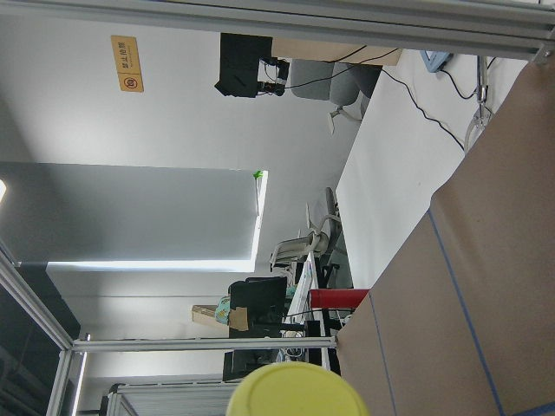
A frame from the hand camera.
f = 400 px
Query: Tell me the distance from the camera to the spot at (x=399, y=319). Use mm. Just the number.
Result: 956
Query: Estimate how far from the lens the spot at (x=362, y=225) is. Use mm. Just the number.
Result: 1507
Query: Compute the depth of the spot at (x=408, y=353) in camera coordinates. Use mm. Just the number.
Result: 913
